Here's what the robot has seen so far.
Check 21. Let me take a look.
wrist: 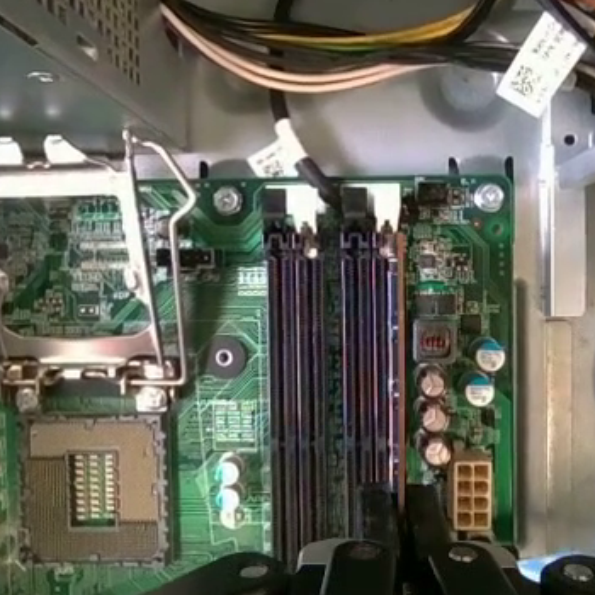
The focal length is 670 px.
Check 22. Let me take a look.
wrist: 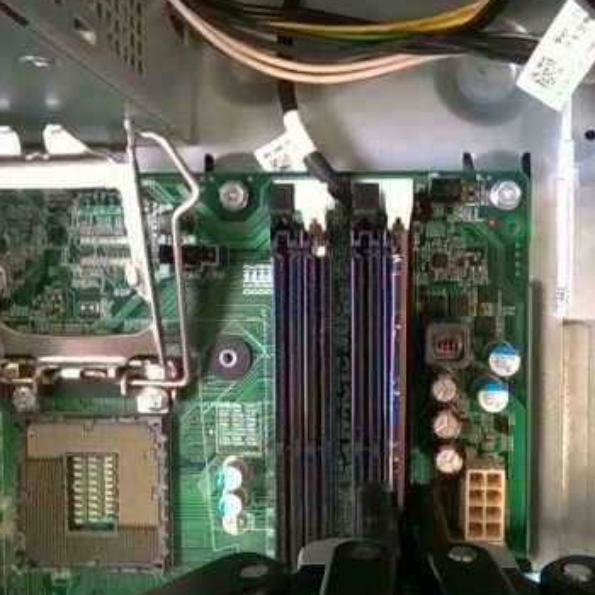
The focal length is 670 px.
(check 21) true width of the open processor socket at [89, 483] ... 3.9 cm
